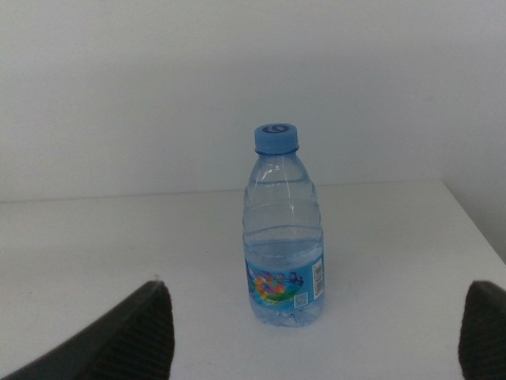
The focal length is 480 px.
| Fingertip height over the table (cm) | 19.1 |
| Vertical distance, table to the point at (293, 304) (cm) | 3.0 |
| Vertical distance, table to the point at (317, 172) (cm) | 2.2 |
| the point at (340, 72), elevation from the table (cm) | 15.9 |
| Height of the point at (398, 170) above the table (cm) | 2.3 |
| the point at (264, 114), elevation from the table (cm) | 10.6 |
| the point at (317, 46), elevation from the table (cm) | 19.2 |
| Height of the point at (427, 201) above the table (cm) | 0.0 |
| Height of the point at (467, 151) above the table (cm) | 4.9 |
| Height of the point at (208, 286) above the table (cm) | 0.0 |
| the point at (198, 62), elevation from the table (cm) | 17.5 |
